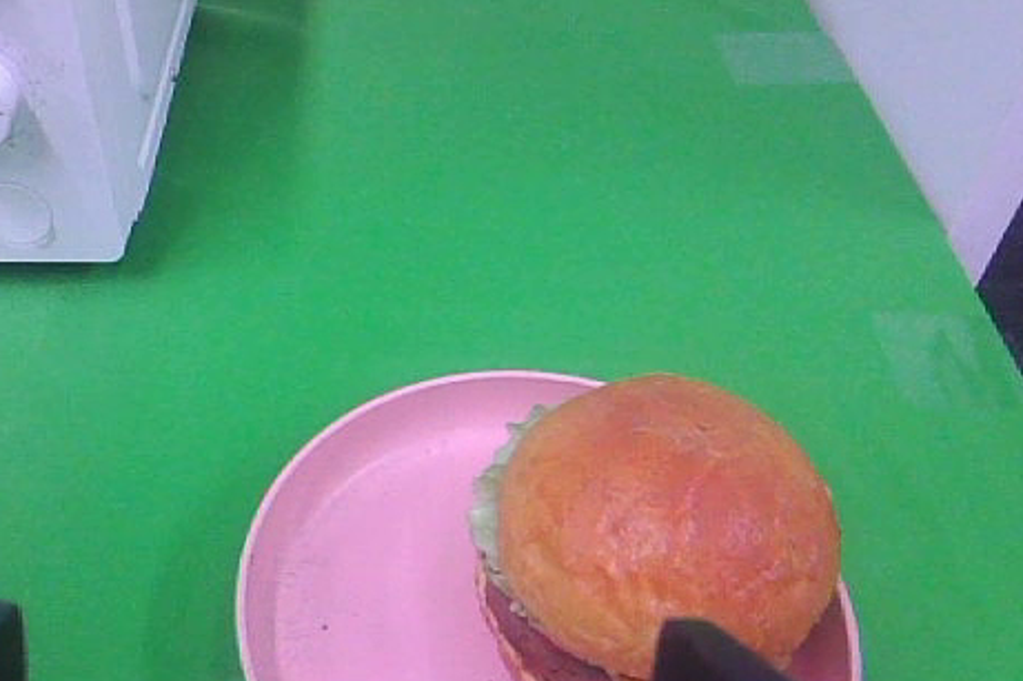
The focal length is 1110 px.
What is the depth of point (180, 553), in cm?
42.3
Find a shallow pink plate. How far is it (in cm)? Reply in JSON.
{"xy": [369, 664], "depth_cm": 38.5}
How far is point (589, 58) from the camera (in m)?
0.653
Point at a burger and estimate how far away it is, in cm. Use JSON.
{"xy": [649, 540], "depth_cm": 31.3}
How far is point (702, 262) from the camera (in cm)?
53.2
